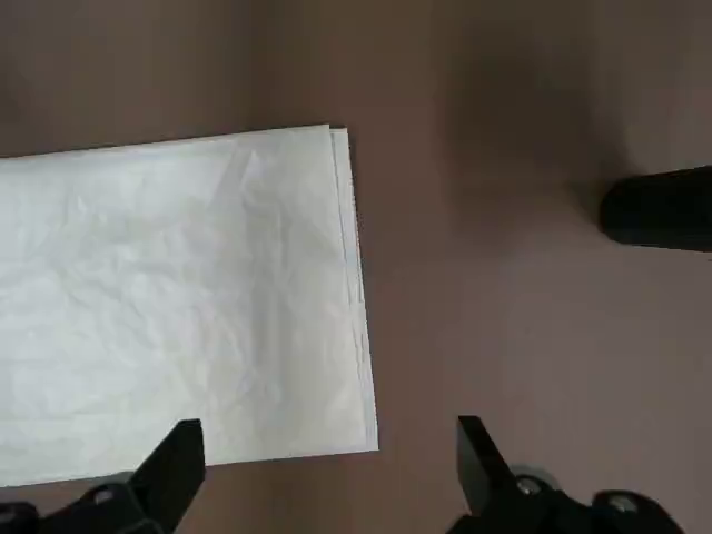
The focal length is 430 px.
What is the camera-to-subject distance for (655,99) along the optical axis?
53.3 centimetres

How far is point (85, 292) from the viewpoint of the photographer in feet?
1.849

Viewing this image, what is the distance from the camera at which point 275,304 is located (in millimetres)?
548

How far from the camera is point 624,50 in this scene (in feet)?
1.741

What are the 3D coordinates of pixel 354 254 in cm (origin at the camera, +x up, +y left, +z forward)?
(1.8, 0.4, 54.1)

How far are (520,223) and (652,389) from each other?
289 millimetres

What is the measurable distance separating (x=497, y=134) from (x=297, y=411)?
0.436 m

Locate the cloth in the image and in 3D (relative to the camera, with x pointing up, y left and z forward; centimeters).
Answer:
(178,300), at (-4.1, 23.1, 55.4)

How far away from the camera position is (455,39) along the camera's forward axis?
1.760 ft

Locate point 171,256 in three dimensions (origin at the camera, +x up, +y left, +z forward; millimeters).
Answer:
(16, 238, 550)

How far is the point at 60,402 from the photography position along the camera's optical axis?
0.568 meters

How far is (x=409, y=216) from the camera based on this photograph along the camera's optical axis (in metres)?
0.543

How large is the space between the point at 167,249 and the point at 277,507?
378 millimetres

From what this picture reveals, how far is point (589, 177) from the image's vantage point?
1.768 ft

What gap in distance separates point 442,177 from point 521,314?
204 millimetres
